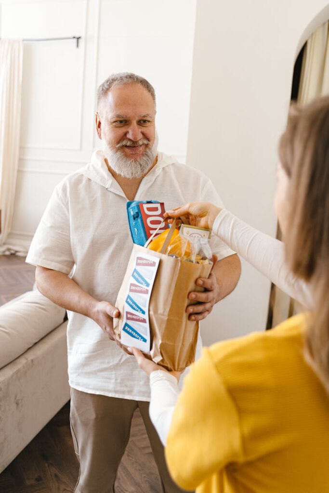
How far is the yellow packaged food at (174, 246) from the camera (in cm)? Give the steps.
Edges: (150, 243), (190, 254)
Real size ≈ 10.4 cm
Size in the image = sqrt((190 - 150)^2 + (254 - 243)^2) = 41 px
Focal length ≈ 430 px
Distance = focal length * real size / size in the image = 430 * 10.4 / 41 = 109.1 cm
